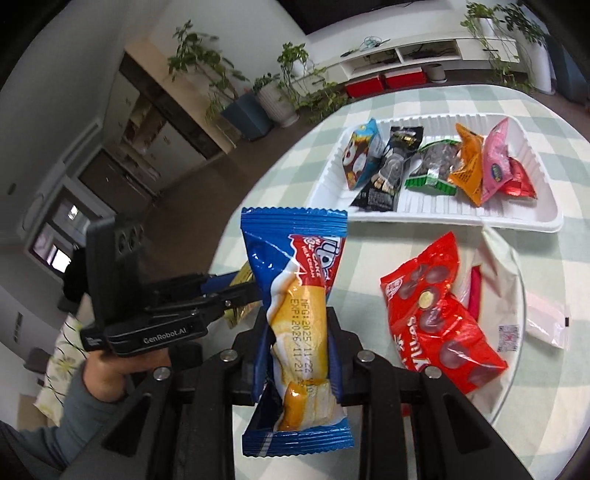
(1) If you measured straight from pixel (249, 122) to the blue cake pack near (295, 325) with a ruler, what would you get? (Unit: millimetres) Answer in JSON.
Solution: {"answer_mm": 2466}
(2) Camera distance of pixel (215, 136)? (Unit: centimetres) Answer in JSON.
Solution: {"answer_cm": 250.0}
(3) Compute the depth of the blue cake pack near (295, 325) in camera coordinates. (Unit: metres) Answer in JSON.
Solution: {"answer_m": 0.091}
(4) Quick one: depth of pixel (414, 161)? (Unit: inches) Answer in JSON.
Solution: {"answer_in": 9.0}
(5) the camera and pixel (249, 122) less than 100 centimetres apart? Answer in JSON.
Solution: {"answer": false}
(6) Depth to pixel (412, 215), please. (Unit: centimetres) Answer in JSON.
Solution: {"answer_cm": 16.4}
